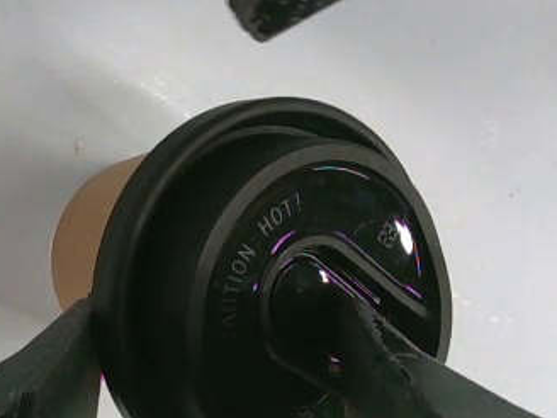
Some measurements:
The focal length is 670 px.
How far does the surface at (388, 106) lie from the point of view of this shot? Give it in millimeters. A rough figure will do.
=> 288mm
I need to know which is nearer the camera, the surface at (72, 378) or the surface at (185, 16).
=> The surface at (72, 378)
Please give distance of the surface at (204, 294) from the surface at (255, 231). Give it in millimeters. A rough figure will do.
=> 16mm
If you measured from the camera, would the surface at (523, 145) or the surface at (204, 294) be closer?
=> The surface at (204, 294)
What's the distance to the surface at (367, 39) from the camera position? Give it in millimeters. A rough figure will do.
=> 279mm
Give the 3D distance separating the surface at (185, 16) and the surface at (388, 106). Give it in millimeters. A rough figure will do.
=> 99mm
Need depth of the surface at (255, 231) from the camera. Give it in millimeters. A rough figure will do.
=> 131mm
